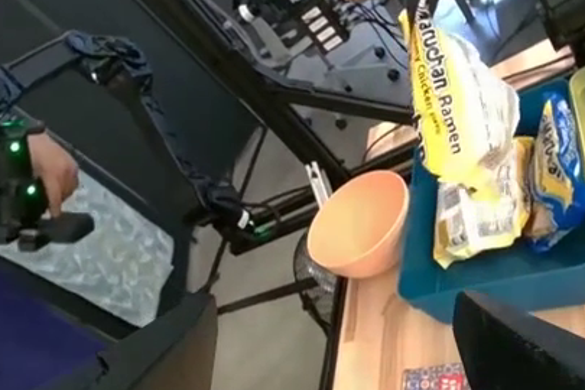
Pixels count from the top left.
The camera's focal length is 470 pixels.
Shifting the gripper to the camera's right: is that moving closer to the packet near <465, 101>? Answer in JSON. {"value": "yes"}
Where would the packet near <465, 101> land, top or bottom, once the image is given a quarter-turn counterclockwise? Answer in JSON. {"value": "top"}
